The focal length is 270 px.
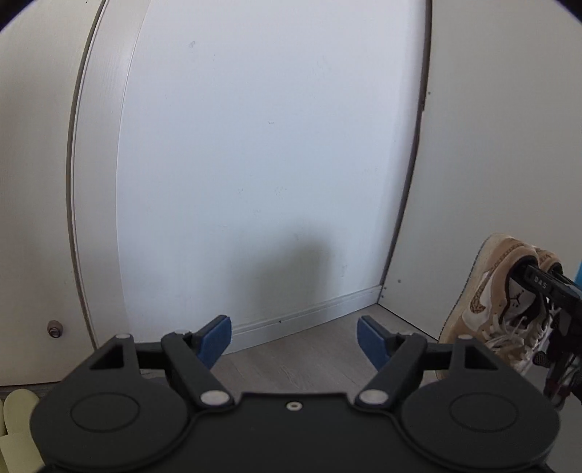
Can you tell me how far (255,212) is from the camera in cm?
44.7

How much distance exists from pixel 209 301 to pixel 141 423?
1.407 ft

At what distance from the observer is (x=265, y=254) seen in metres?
0.492

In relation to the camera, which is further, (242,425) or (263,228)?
(263,228)

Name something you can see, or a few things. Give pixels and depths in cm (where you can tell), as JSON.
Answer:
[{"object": "floor", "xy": [320, 360], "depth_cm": 57.5}, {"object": "grey panel", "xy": [502, 153], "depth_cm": 48.1}, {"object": "hanging sneakers", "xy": [498, 302]}, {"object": "white wall", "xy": [262, 164], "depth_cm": 41.9}]

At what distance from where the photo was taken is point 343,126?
485mm

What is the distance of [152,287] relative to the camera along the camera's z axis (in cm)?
37.6

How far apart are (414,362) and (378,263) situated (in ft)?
2.292

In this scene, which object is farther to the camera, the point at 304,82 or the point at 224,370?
the point at 224,370

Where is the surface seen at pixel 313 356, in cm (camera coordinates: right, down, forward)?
(3.8, 23.9, 58.3)

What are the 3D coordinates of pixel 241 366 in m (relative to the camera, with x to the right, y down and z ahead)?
(-0.113, 0.237, 0.516)

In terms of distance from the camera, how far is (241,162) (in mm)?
396

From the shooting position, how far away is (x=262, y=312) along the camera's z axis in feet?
1.790

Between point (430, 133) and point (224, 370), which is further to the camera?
point (430, 133)

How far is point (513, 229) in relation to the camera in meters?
0.496

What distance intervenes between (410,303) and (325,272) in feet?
1.084

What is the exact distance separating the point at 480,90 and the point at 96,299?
919 millimetres

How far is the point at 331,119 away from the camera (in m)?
0.463
